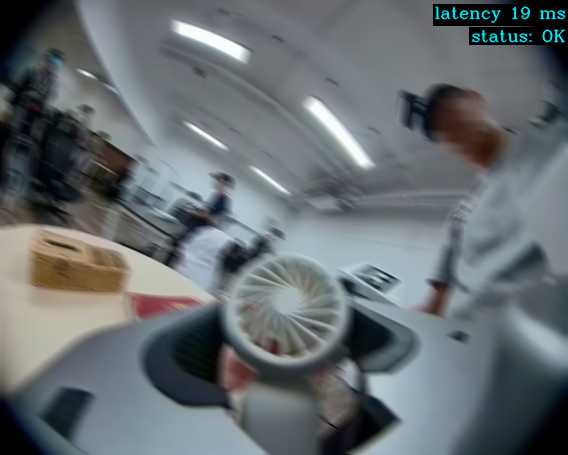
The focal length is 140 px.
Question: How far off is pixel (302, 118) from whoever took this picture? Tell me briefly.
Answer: That's 2.48 m.

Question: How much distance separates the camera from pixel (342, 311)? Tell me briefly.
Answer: Its depth is about 0.08 m.

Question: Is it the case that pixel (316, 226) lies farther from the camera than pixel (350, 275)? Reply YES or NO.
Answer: YES

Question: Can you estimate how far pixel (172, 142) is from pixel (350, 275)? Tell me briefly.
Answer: Just about 6.02 m.

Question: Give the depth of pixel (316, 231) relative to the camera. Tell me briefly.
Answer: Somewhere near 4.18 m.

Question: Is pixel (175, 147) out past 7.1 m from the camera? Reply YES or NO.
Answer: NO

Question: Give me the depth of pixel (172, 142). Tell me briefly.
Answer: Close to 3.72 m.

